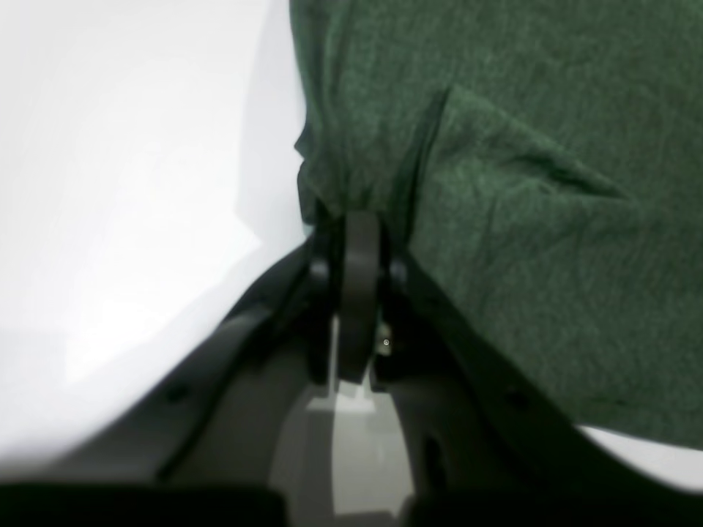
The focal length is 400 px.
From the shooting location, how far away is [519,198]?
5.28 inches

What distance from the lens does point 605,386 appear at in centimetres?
14.1

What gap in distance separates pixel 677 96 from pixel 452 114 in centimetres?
10.1

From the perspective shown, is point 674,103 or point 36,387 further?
point 674,103

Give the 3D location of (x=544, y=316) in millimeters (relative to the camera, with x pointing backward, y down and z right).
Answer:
(-137, 18, 67)

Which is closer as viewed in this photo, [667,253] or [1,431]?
[1,431]

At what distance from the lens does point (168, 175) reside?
11.8cm

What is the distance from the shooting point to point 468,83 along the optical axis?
0.139m

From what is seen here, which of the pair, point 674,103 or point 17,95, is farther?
point 674,103

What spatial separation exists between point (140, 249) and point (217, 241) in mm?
21

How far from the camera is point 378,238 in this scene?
97 millimetres

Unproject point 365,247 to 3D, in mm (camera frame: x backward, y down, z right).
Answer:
(-94, -4, 3)

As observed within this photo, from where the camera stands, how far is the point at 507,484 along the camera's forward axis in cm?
5.5

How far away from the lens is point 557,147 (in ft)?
0.466

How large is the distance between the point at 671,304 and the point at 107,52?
0.210 meters

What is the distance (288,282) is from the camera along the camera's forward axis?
0.090 metres

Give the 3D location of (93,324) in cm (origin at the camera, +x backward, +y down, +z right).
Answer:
(-11.2, 1.7, -7.3)

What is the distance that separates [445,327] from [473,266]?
61 millimetres

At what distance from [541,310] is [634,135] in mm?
81

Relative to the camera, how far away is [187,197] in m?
0.120

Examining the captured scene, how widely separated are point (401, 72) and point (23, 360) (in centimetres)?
14.1
